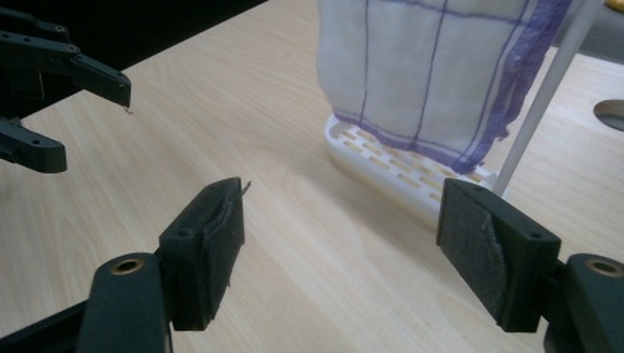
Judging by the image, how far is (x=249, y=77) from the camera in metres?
0.428

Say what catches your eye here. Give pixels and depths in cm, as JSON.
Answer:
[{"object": "cloth", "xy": [427, 72], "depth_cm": 17.6}, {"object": "rack", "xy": [398, 172], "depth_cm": 27.6}]

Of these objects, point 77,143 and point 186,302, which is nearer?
point 186,302

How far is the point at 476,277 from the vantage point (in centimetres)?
8.3

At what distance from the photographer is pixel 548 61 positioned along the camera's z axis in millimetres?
360

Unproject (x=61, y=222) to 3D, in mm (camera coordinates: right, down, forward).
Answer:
(-246, 46, 312)

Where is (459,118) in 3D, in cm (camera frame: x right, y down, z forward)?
(8.5, -3.3, 18.2)

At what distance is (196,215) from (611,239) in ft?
0.941

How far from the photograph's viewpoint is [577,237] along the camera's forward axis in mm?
231

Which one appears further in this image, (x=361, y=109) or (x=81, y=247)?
(x=81, y=247)

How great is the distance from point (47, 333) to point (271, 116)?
0.328 meters

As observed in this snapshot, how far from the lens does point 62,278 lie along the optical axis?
0.271 m

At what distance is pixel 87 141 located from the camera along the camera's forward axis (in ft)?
1.267

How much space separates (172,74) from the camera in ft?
1.507

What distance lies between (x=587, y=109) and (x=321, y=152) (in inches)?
10.30

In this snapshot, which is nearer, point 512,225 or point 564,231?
point 512,225

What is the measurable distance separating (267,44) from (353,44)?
31.8 centimetres

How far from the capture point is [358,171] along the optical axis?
28.5cm
